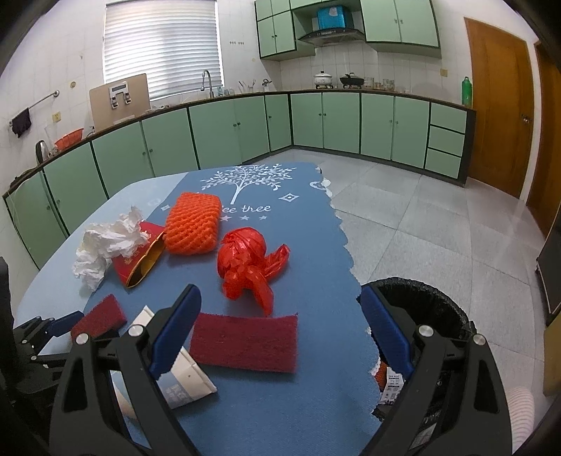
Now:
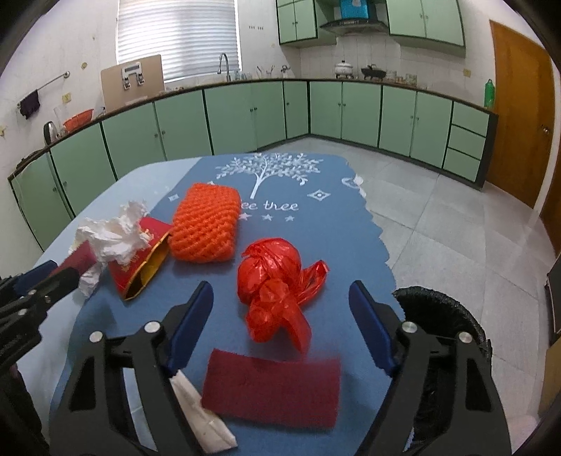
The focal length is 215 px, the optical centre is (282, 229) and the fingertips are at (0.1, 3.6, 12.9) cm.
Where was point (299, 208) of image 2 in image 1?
[271, 209]
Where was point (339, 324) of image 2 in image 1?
[300, 292]
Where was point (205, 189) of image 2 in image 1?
[191, 197]
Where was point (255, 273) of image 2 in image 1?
[229, 252]
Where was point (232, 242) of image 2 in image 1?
[214, 236]
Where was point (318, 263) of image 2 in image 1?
[281, 246]
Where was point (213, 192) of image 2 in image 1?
[198, 199]
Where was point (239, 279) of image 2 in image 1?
[218, 260]
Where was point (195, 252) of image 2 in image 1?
[185, 245]
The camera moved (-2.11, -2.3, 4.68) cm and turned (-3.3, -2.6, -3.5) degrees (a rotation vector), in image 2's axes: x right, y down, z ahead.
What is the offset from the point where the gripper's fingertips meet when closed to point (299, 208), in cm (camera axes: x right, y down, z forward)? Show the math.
In image 1: (271, 209)
Lens distortion: small
With the camera's turn undone = (271, 209) rotated by (3.3, 2.6, 3.5) degrees = (282, 196)
Parallax in x = 282 - 299 = -17 px
Pixels from centre = 282 - 282 = 0 px
Depth = (focal length * move right - pixels from centre * move ahead) / parallax = (215 * (-2.11) - 0 * 4.68) / (-17) = (-453.65 - 0) / (-17) = -453.65 / (-17) = 26.7 cm
Right of the camera = (x - centre x) * depth / focal length = (299 - 282) * 26.7 / 215 = 2.1 cm
Down from the camera = (y - centre y) * depth / focal length = (208 - 229) * 26.7 / 215 = -2.6 cm
Offset = (right, down, depth) - fingertips = (2.1, -2.6, 26.7) - (0.1, 3.6, 12.9) = (2.0, -6.2, 13.8) cm
Between the fingers? no
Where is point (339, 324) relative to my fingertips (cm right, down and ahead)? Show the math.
In image 1: (300, 292)
Lens distortion: too large to triangulate
Estimated depth: about 14.9 cm
Right of the camera: about 4.4 cm
Down from the camera: about 7.2 cm
Offset = (right, down, depth) - fingertips = (4.4, 7.2, 14.9) - (0.1, 3.6, 12.9) = (4.3, 3.6, 2.0) cm
Between the fingers? no
